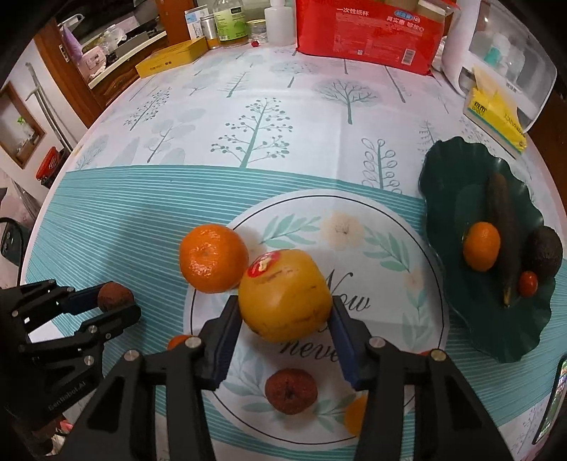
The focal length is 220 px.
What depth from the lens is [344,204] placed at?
6.61 inches

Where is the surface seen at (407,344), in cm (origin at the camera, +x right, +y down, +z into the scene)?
(8.8, 7.2, 12.5)

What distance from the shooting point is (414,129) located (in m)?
0.203

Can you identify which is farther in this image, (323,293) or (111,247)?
(111,247)

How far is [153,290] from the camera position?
0.493 ft

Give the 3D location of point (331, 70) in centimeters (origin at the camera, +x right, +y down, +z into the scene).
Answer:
(7.7, -28.6, 26.5)

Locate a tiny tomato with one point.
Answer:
(528, 282)

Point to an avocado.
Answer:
[544, 251]

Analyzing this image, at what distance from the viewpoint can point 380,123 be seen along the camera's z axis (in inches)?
8.12

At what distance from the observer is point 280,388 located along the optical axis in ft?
0.332

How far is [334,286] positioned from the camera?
0.145 metres

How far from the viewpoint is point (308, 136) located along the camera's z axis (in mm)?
199

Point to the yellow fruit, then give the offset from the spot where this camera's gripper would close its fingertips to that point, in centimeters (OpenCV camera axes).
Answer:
(285, 294), offset (-0.1, -1.4, -3.5)

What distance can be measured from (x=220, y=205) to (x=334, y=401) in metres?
0.174

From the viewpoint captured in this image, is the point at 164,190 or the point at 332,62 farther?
the point at 332,62

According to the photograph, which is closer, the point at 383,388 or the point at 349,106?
the point at 383,388

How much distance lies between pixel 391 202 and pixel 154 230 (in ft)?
0.691

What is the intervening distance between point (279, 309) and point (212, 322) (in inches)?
1.27

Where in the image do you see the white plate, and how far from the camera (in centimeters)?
[418, 241], 15.2 centimeters

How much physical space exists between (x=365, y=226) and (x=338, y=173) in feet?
0.181

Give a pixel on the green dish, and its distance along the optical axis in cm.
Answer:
(442,170), 15.8 cm

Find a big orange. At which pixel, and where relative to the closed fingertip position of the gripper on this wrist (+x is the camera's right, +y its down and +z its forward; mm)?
(213, 257), offset (-42, -28, -8)

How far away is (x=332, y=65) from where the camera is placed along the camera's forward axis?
273 millimetres
